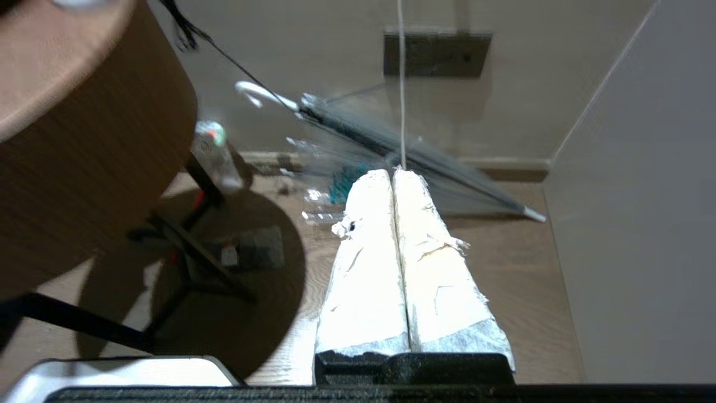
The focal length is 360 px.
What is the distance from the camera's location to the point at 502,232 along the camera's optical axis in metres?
0.834

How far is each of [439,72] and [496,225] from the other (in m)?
0.387

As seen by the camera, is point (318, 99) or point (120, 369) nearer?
point (120, 369)

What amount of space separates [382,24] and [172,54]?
325 millimetres

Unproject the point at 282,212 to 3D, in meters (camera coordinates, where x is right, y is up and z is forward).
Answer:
(-0.190, -0.021, 0.902)

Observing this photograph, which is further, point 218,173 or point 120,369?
point 218,173

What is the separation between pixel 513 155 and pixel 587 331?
0.396m

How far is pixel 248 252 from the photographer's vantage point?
85.2cm

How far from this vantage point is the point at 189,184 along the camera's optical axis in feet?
3.166

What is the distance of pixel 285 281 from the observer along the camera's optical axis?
81.2 cm

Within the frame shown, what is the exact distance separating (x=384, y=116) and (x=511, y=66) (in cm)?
25.2

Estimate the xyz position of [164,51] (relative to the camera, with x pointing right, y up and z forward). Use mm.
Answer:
(-209, 165, 386)

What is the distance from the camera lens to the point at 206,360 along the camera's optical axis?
0.492 m

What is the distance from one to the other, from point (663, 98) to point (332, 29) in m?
0.499

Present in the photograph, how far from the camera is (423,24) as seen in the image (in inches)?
22.66

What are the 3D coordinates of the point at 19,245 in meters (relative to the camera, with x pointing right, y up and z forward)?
(-0.289, -0.035, 0.305)

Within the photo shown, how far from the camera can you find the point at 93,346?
0.768 meters

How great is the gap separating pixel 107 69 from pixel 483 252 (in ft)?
2.444

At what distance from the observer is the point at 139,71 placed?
0.335m

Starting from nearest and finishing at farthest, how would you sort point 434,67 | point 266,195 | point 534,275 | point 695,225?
point 695,225 < point 434,67 < point 534,275 < point 266,195

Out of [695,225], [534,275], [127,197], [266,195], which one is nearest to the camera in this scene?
[127,197]

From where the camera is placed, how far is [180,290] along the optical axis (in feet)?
2.533
